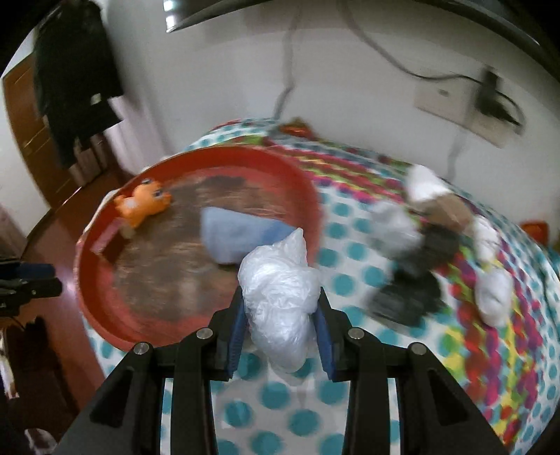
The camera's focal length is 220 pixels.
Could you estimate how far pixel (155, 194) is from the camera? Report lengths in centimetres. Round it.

around 26 cm

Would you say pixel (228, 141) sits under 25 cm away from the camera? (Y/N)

N

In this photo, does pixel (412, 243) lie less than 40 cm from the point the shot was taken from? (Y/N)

Y

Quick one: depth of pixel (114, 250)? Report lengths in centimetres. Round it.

around 22 cm

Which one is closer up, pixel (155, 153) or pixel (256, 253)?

pixel (256, 253)

